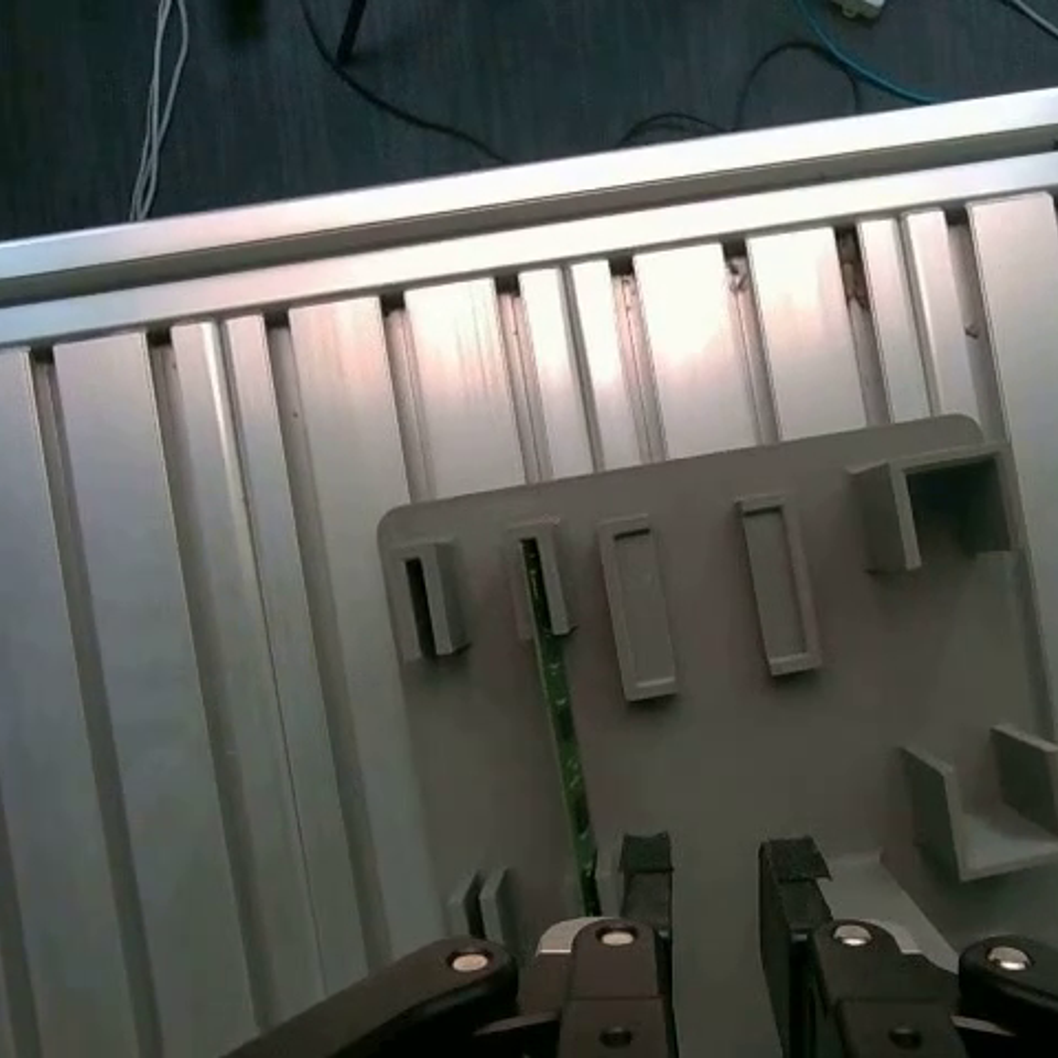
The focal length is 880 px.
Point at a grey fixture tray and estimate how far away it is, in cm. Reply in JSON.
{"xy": [794, 622], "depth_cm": 28.4}
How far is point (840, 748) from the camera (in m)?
0.293
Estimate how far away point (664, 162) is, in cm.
30.0
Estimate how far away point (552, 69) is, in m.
1.138
